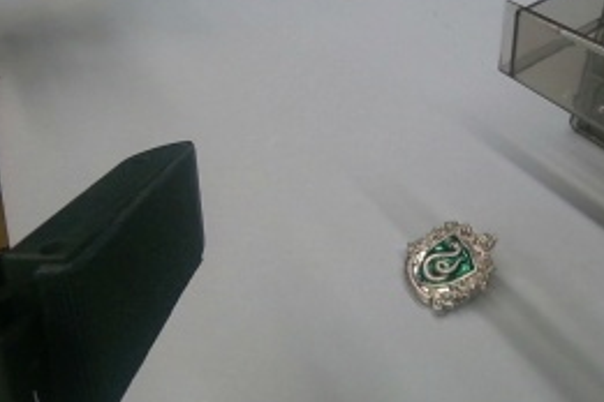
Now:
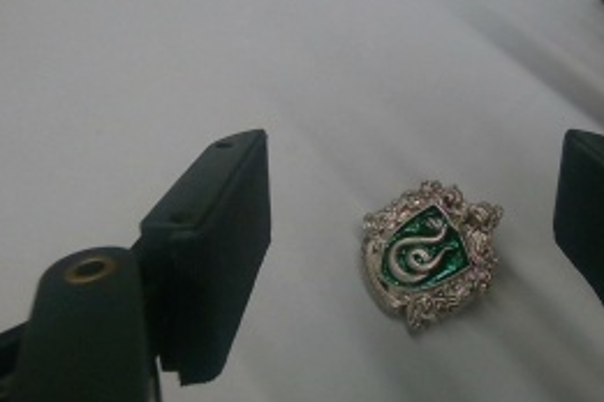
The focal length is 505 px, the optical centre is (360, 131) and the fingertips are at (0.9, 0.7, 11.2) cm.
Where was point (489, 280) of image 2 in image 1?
[487, 280]
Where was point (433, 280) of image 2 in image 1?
[451, 279]
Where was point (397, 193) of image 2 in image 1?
[429, 230]
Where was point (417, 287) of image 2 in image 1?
[441, 284]
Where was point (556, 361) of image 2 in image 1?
[534, 340]
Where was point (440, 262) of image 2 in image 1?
[456, 268]
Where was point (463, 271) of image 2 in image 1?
[471, 273]
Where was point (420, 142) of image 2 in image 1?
[446, 204]
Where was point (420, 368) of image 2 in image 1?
[440, 339]
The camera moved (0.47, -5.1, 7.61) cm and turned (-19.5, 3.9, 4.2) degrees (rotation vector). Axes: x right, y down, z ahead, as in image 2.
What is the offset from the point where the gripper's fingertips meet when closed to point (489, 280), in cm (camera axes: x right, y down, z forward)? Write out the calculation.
In image 1: (487, 280)
Lens distortion: small
Without the rotation = (487, 280) rotated by (19.5, -3.9, -4.2) degrees = (451, 95)
Disparity in y = 95 - 280 = -185 px
Pixels from centre = 95 - 131 = -36 px
Depth = (focal length × move down - pixels from centre × move ahead) / disparity = (505 × (-5.1) - (-36) × 7.61) / (-185) = (-2575.5 - (-273.96)) / (-185) = -2301.54 / (-185) = 12.4 cm
Right of the camera = (x - centre x) × depth / focal length = (489 - 360) × 12.4 / 505 = 3.2 cm
Down from the camera = (y - centre y) × depth / focal length = (280 - 131) × 12.4 / 505 = 3.7 cm
From the fingertips = (right, down, depth) - fingertips = (3.2, 3.7, 12.4) - (0.9, 0.7, 11.2) = (2.3, 3.0, 1.2) cm
If I closed now, would that point be between the fingertips? no
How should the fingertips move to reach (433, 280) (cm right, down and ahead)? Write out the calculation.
In image 1: (451, 279)
Lens distortion: small
Without the rotation = (451, 279) rotated by (19.5, -3.9, -4.2) degrees = (417, 97)
Disparity in y = 97 - 280 = -183 px
Pixels from centre = 97 - 131 = -34 px
Depth = (focal length × move down - pixels from centre × move ahead) / disparity = (505 × (-5.1) - (-34) × 7.61) / (-183) = (-2575.5 - (-258.74)) / (-183) = -2316.76 / (-183) = 12.7 cm
Right of the camera = (x - centre x) × depth / focal length = (433 - 360) × 12.7 / 505 = 1.8 cm
Down from the camera = (y - centre y) × depth / focal length = (280 - 131) × 12.7 / 505 = 3.7 cm
From the fingertips = (right, down, depth) - fingertips = (1.8, 3.7, 12.7) - (0.9, 0.7, 11.2) = (0.9, 3.0, 1.5) cm
If I closed now, would that point be between the fingertips? no
